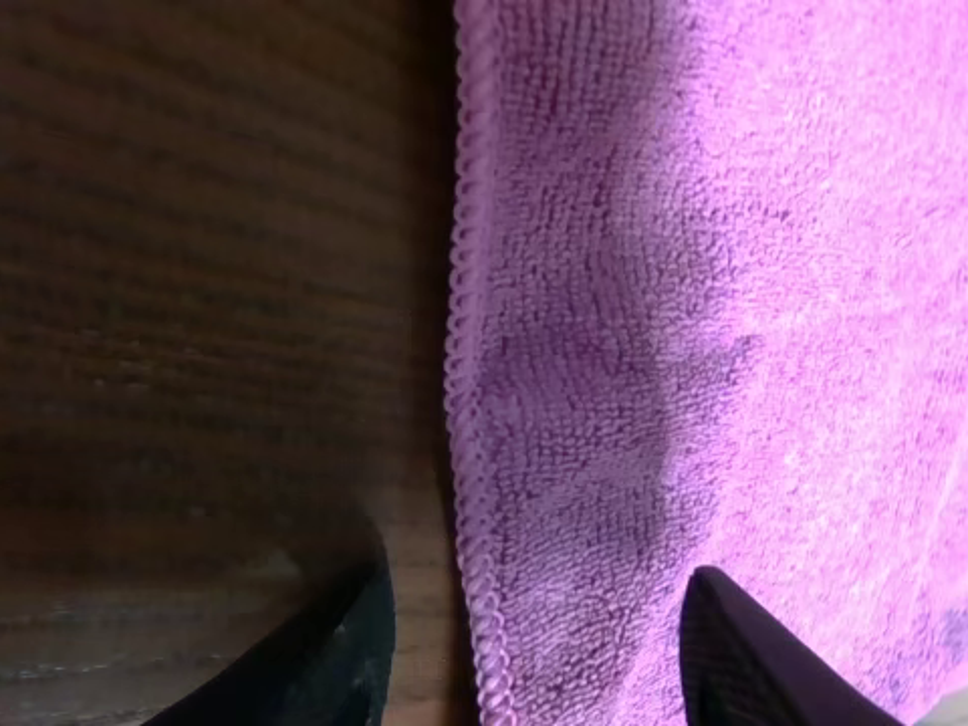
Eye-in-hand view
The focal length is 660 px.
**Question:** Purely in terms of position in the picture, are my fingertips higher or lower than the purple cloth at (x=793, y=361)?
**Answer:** lower

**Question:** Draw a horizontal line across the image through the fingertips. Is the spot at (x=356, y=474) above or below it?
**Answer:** above

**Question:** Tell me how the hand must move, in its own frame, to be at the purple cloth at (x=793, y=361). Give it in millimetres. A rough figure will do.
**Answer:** right: 54 mm, then up: 14 mm, then forward: 50 mm

